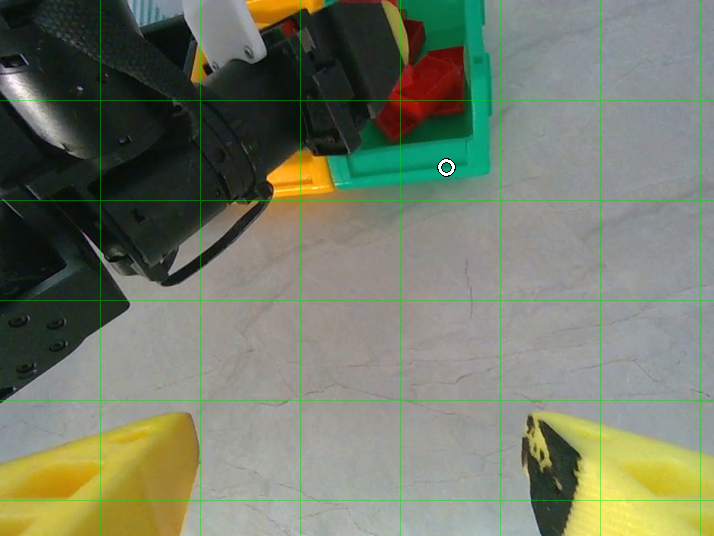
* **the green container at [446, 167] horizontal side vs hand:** Right.
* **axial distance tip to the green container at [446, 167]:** 10 inches.
